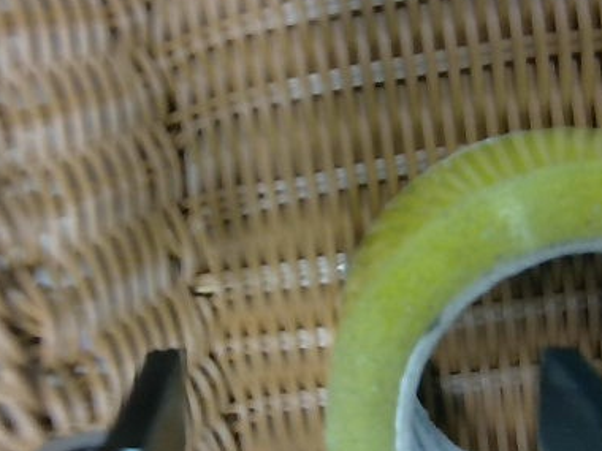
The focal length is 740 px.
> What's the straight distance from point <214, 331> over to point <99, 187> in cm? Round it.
5
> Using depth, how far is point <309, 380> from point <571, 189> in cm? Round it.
10
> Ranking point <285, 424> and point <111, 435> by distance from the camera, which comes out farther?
point <285, 424>
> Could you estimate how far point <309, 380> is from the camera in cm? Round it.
21
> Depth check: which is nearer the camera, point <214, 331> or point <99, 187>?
point <99, 187>
